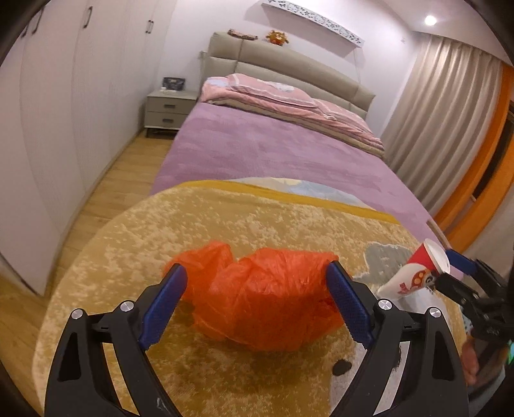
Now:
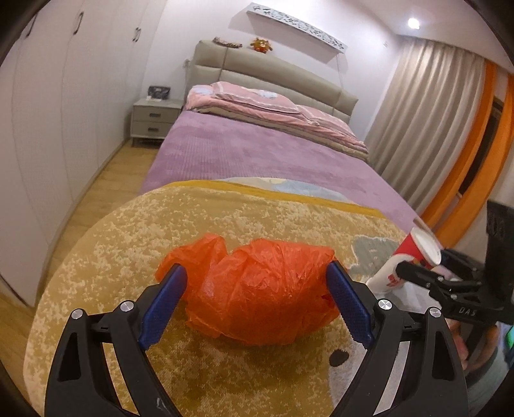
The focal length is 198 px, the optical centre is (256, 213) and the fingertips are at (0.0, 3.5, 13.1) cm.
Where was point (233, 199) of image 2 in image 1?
[246, 202]
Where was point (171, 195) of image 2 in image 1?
[183, 197]
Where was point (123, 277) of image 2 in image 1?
[134, 282]
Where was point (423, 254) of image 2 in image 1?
[434, 263]
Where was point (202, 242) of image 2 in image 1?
[208, 248]
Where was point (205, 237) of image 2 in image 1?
[211, 244]
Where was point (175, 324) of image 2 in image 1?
[185, 330]
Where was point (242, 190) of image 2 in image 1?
[256, 192]
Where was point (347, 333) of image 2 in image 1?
[351, 342]
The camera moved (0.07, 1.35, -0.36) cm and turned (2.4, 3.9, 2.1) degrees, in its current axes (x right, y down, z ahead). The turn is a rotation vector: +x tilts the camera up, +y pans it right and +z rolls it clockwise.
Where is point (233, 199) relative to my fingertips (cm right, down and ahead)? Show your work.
Match in image 1: (246, 202)
Lens distortion: small
Without the rotation = (246, 202) rotated by (-2.4, -3.9, -2.1) degrees = (232, 211)
Parallax in y = 211 − 199 = 12 px
Pixels from centre = 211 − 213 = -2 px
Depth = (focal length × move down − pixels from centre × move ahead) / parallax = (198 × 1.35 − (-2) × (-0.36)) / 12 = (267.3 − 0.72) / 12 = 266.58 / 12 = 22.2 cm
Right of the camera = (x − centre x) × depth / focal length = (233 − 256) × 22.2 / 198 = -2.6 cm
Down from the camera = (y − centre y) × depth / focal length = (199 − 213) × 22.2 / 198 = -1.6 cm
From the fingertips = (right, down, depth) − fingertips = (-2.6, -1.6, 22.2) − (0.0, 3.5, 13.1) = (-2.6, -5.1, 9.1) cm
Would the fingertips close on that exact spot? no
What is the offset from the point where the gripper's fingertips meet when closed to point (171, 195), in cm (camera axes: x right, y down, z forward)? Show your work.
Match in image 1: (183, 197)
Lens distortion: small
Without the rotation = (183, 197) rotated by (-2.4, -3.9, -2.1) degrees = (167, 208)
Parallax in y = 208 − 195 = 13 px
Pixels from centre = 208 − 213 = -5 px
Depth = (focal length × move down − pixels from centre × move ahead) / parallax = (198 × 1.35 − (-5) × (-0.36)) / 13 = (267.3 − 1.8) / 13 = 265.5 / 13 = 20.4 cm
Right of the camera ≈ -9.5 cm
Down from the camera ≈ -2.0 cm
From the fingertips = (right, down, depth) − fingertips = (-9.5, -2.0, 20.4) − (0.0, 3.5, 13.1) = (-9.5, -5.5, 7.3) cm
Would the fingertips close on that exact spot? no
